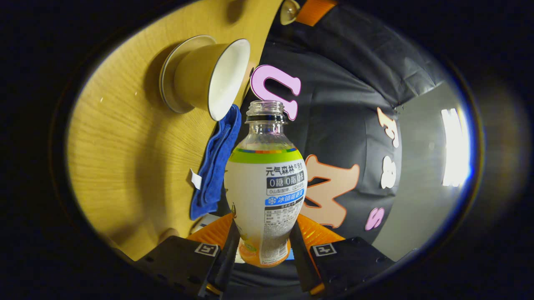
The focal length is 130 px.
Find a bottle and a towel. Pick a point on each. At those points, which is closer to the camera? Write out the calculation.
Bottle: pixel (265, 187), depth ~ 7.6 cm
Towel: pixel (215, 166), depth ~ 35.5 cm
Depths: 7.6 < 35.5
Answer: bottle
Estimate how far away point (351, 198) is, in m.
0.576
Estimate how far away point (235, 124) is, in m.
0.383
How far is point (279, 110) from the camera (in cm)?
9.8
